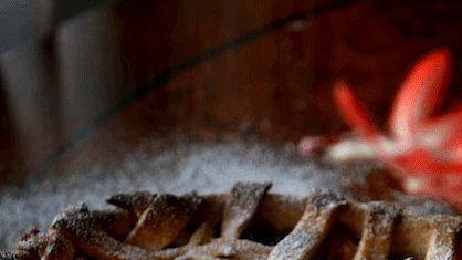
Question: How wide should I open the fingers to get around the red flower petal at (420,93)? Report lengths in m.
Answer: 0.014m.

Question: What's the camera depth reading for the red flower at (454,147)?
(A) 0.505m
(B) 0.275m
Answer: A

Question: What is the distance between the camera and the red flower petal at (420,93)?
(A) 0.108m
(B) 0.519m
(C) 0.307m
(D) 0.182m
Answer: B

